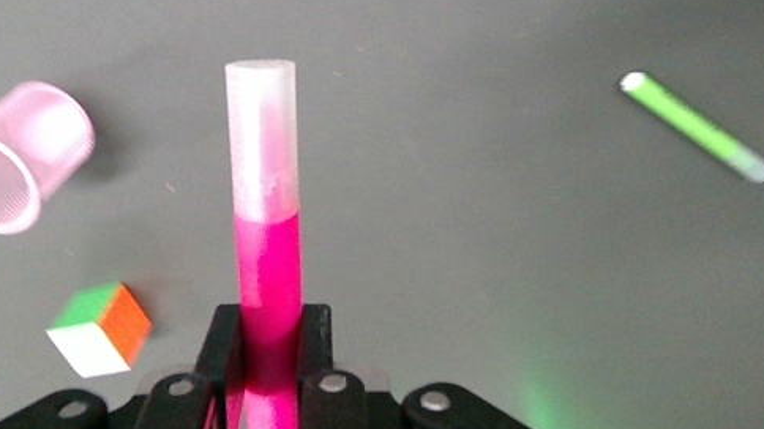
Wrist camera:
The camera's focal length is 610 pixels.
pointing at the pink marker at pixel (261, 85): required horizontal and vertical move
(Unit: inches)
0.0 inches to the left, then 3.0 inches up
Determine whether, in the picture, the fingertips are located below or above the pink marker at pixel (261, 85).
below
